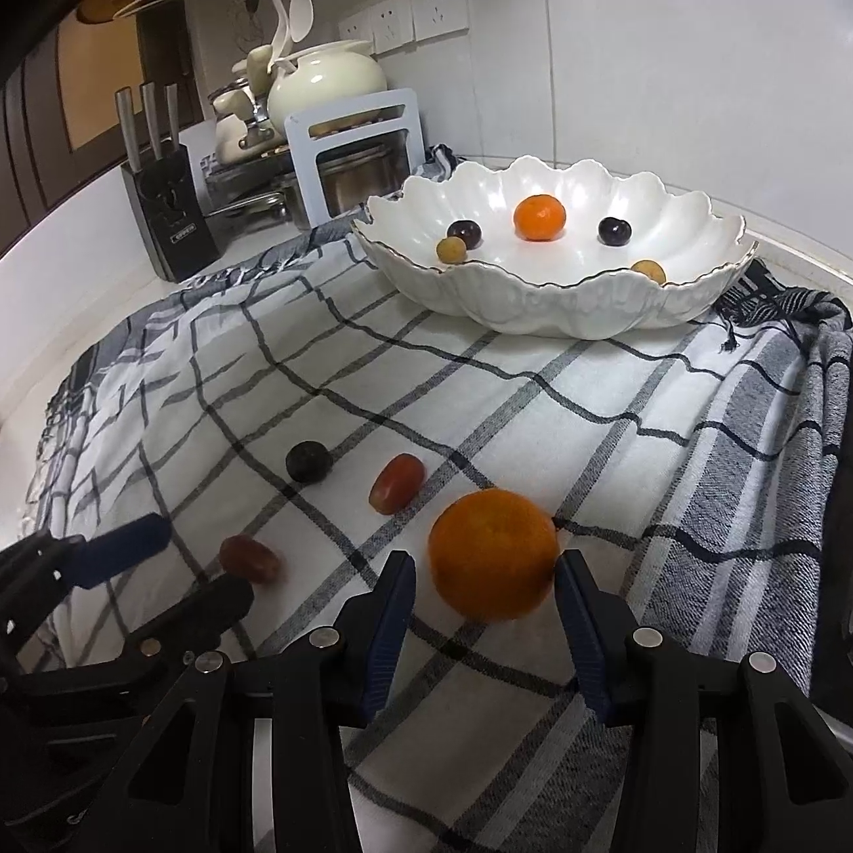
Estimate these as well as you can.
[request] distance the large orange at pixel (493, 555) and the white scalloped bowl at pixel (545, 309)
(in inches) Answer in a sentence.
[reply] The vector from the large orange at pixel (493, 555) to the white scalloped bowl at pixel (545, 309) has a length of 4.6in.
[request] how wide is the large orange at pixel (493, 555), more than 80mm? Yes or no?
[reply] no
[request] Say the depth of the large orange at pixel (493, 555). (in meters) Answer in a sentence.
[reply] The large orange at pixel (493, 555) sits 0.118m from the camera.
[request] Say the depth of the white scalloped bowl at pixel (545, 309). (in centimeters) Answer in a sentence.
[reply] The depth of the white scalloped bowl at pixel (545, 309) is 17.9cm.
